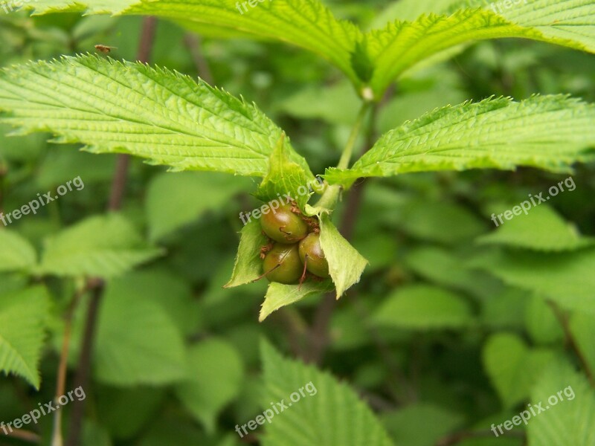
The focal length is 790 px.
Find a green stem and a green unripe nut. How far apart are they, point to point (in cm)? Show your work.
Green stem: pixel (344, 160), depth: about 14.1 cm
Green unripe nut: pixel (314, 256), depth: about 12.8 cm
Offset across the image: about 1.8 cm
Depth offset = 14.1 - 12.8 = 1.3 cm
Straight-line distance = sqrt(offset across the image^2 + depth offset^2) = sqrt(1.8^2 + 1.3^2) = 2.2 cm
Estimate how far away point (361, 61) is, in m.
0.15
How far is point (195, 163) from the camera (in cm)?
12.7
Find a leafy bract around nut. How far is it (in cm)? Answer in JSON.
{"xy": [340, 256], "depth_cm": 12.6}
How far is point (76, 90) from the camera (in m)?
0.13
